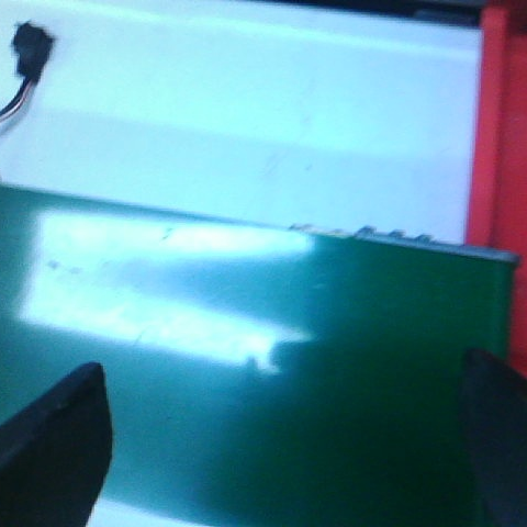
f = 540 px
> Looking through the gripper camera, what's the vertical distance between the gripper's aim line and the small black connector at x=32, y=43? Tell me briefly.
Moving 7.3 cm up aligns it.
> Left or right: which way must the jaws travel to line up with the small black connector at x=32, y=43? Tell me briefly.
Looks like left.
> Still short of the small black connector at x=32, y=43 after the jaws advance 10 cm straight ahead? Write 1 for yes and 0 for no.
1
